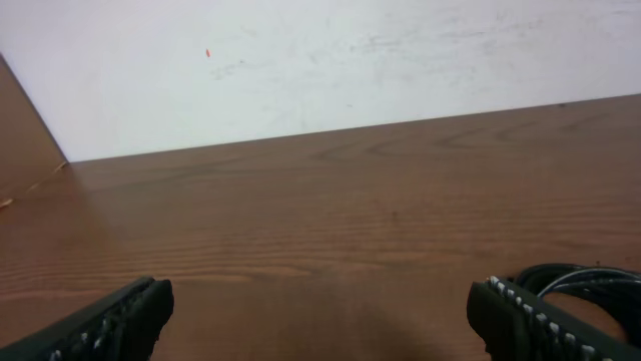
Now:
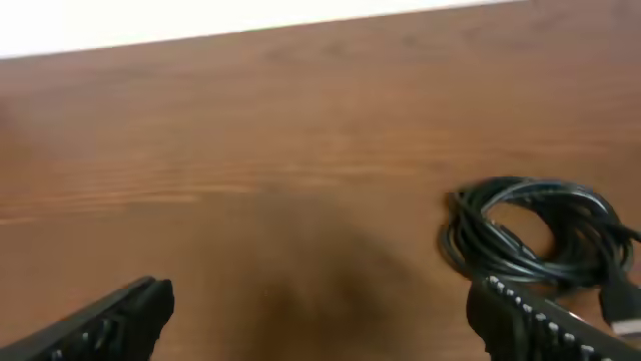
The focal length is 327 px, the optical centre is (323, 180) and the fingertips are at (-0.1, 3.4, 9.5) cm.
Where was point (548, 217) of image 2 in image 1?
[616, 312]
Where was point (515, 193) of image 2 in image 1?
[570, 281]
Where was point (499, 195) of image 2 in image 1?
[552, 282]
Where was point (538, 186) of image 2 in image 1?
[594, 273]
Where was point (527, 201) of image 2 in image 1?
[586, 291]
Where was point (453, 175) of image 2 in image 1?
[500, 263]
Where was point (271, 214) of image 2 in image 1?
[314, 295]
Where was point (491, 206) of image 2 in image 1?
[545, 293]
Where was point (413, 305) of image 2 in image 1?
out of view
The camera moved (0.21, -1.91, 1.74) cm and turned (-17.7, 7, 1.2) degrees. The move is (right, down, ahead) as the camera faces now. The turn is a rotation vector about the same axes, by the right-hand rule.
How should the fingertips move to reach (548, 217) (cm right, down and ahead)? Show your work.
Same point in image 1: (616, 312)
Lens distortion: small
Corrected for the turn = (616, 312) rotated by (17.7, -7, -1.2) degrees = (537, 193)
Disparity in y = 193 − 217 = -24 px
Pixels from centre = 193 − 180 = 13 px
Depth = (focal length × move down − pixels from centre × move ahead) / disparity = (327 × (-1.91) − 13 × 1.74) / (-24) = (-624.57 − 22.62) / (-24) = -647.19 / (-24) = 27.0 cm
Right of the camera ≈ 18.9 cm
Down from the camera ≈ 3.0 cm
Offset = (right, down, depth) − fingertips = (18.9, 3.0, 27.0) − (-0.1, 3.4, 9.5) = (19.0, -0.4, 17.5) cm
Between the fingers? no
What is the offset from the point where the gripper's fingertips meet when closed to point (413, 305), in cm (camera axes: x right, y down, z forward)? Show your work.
Same point in image 1: out of view, so can't triangulate
Depth by eye ≈ 23.7 cm
Right of the camera = (x − centre x) × depth / focal length = (413 − 323) × 23.7 / 327 = 6.5 cm
Down from the camera = (y − centre y) × depth / focal length = (305 − 180) × 23.7 / 327 = 9.1 cm
Offset = (right, down, depth) − fingertips = (6.5, 9.1, 23.7) − (-0.1, 3.4, 9.5) = (6.6, 5.7, 14.2) cm
Between the fingers? no
